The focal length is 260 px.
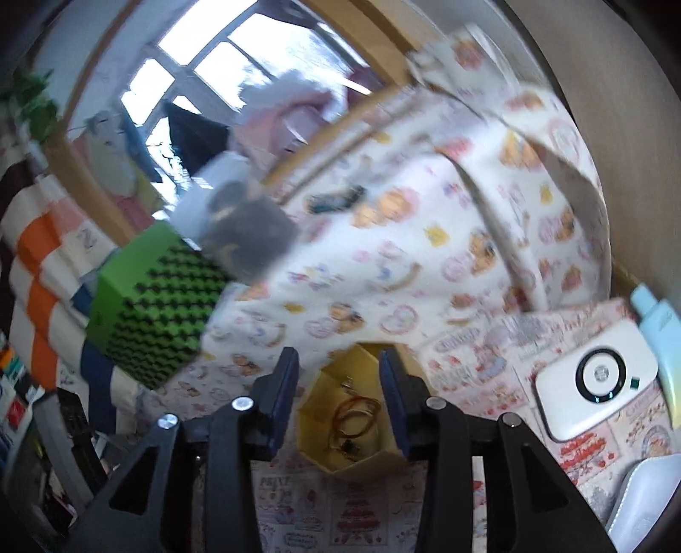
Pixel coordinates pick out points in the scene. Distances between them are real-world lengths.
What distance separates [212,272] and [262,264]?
0.137 meters

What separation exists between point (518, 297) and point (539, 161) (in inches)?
5.14

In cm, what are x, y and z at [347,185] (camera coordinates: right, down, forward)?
(0.9, -9.7, 23.7)

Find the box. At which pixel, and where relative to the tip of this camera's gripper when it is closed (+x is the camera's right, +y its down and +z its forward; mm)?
[324, 457], offset (-14, 121, 73)

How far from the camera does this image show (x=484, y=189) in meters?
0.146

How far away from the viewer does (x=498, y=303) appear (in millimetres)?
213

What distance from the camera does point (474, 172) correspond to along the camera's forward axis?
14.3 centimetres

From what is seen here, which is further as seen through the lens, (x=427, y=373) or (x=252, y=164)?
(x=252, y=164)

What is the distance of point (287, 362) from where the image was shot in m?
0.102

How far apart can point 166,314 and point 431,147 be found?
282 millimetres

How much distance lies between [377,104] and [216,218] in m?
0.224

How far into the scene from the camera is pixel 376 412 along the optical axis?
0.211m

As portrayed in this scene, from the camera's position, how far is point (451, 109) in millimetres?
198

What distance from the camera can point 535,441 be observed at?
0.051 meters

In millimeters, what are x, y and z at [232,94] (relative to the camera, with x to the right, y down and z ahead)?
(-629, -1140, 1134)

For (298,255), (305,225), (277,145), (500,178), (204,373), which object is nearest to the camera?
(500,178)

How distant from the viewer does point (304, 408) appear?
0.236m
